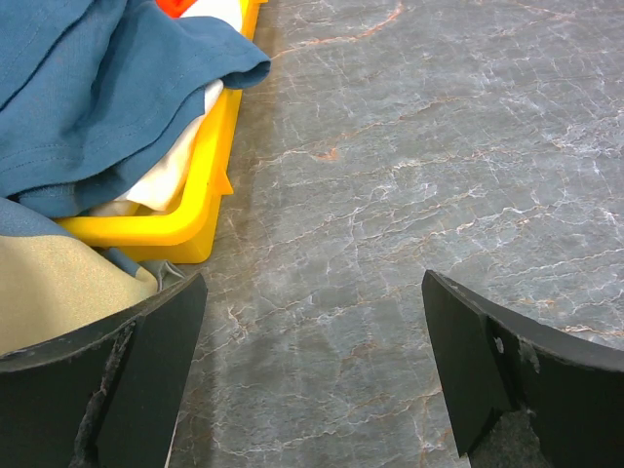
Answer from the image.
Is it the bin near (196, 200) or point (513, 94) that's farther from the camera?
point (513, 94)
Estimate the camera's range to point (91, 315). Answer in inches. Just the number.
6.0
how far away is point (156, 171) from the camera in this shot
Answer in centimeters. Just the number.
21.0
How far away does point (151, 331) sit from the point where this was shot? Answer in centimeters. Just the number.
10.3
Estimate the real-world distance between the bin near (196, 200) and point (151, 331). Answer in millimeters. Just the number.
106
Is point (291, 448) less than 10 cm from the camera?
No
